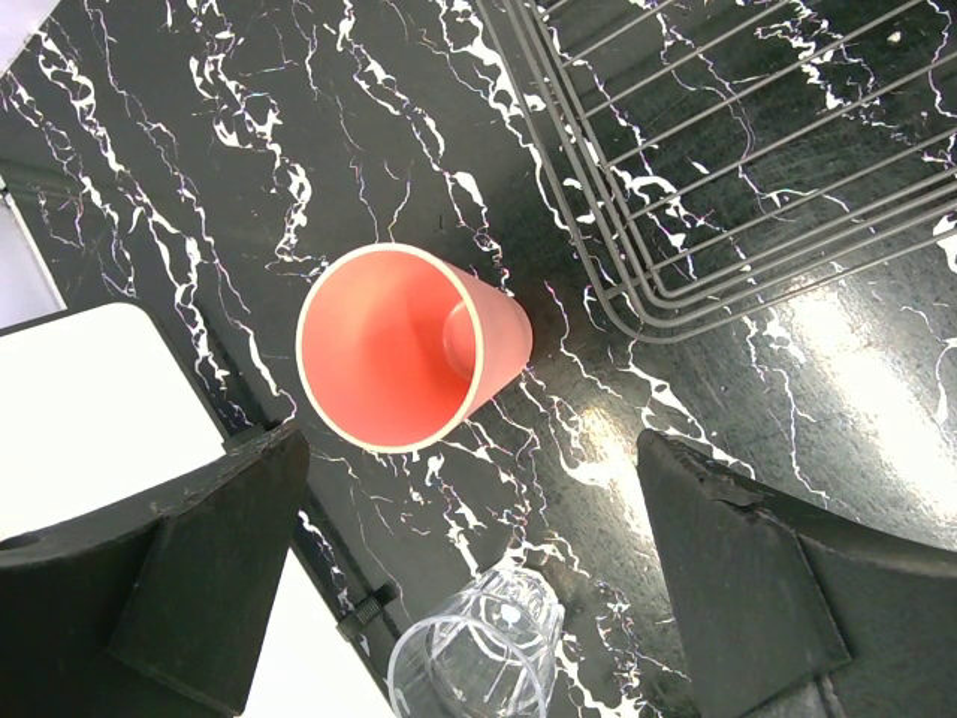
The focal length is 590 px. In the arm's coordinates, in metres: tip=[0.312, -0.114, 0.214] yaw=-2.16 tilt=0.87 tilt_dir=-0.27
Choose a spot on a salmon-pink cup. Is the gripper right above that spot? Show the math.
Salmon-pink cup: at (404, 347)
Spot straight below the gripper: (595, 381)
Error right in the image ≈ -0.102 m
Error up in the image ≈ 0.018 m
Image right, in the arm's axes = (cos(yaw), sin(yaw)) = (cos(-2.16), sin(-2.16)) = (-0.556, -0.831)
Image up, in the arm's axes = (-sin(yaw), cos(yaw)) = (0.831, -0.556)
Move = error right × image right + error up × image up = -0.102 × (-0.556, -0.831) + 0.018 × (0.831, -0.556) = (0.072, 0.075) m
New position = tip + move = (0.312, -0.114) + (0.072, 0.075) = (0.384, -0.039) m
Distance to move = √(0.072² + 0.075²) = 0.104 m
Lined up (within 0.02 m)? 0.104 ≥ 0.02, so no
